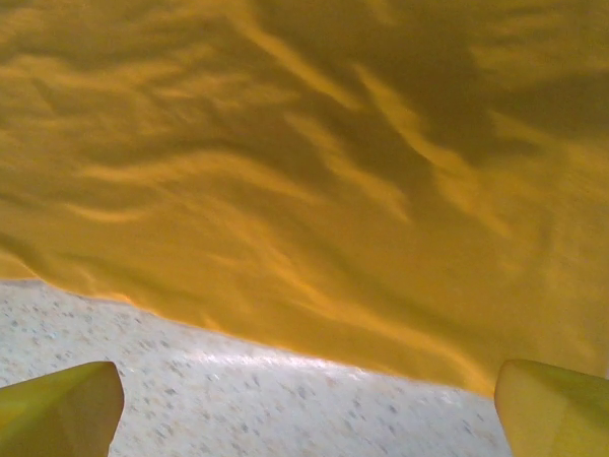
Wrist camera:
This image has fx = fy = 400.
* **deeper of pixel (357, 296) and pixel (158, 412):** Pixel (158, 412)
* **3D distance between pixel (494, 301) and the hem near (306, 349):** 9.3 centimetres
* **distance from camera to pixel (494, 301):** 17.8 centimetres
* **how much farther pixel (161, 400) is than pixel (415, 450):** 3.3 centimetres
